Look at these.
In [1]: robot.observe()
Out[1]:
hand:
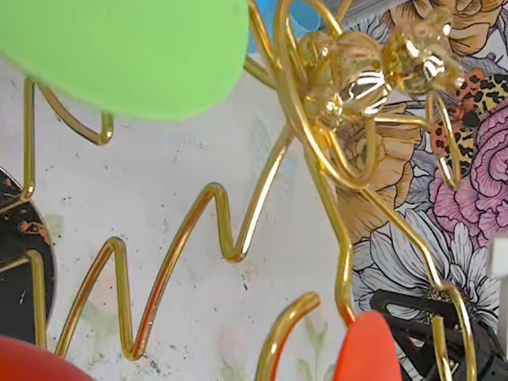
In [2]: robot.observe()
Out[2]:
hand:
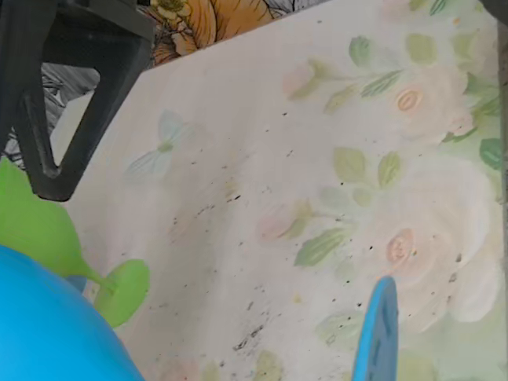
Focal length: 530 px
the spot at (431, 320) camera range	35.8 cm
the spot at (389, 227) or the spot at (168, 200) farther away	the spot at (168, 200)
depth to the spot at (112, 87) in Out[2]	25.6 cm
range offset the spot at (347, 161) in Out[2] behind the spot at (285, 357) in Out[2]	7.9 cm
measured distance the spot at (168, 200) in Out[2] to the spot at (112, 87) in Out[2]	37.8 cm
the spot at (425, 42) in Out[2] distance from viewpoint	52.4 cm
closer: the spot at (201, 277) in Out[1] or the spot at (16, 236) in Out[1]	the spot at (16, 236) in Out[1]
